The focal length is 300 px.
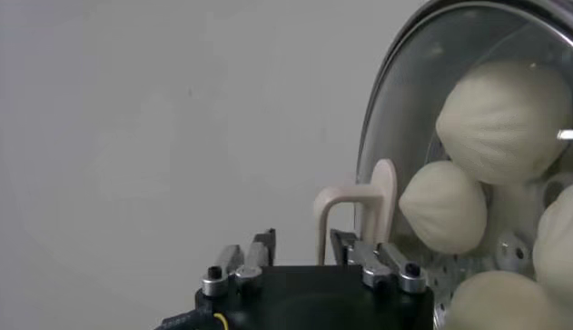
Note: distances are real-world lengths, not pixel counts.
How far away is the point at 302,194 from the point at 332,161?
0.241ft

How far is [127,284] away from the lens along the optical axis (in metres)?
0.502

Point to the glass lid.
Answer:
(395, 115)

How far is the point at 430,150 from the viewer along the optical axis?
0.280m

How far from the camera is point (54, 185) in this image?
490 mm

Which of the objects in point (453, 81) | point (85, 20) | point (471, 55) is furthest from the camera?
point (85, 20)

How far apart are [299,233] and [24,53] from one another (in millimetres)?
530

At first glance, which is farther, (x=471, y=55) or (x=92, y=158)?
(x=92, y=158)

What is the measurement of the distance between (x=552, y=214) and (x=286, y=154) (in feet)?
1.272

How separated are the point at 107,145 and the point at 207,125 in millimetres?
168

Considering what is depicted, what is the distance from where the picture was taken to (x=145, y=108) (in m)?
0.489

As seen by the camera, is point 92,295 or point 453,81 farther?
point 92,295

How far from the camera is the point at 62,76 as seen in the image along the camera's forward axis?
48.3 centimetres

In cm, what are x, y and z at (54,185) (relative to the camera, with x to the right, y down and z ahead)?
(-38.2, 3.3, 49.0)

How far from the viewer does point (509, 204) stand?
0.206 metres

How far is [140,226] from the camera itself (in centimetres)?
49.8

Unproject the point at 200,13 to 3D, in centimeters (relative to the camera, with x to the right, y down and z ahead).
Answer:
(-13.9, -24.3, 47.9)

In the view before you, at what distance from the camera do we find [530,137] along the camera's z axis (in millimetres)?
162
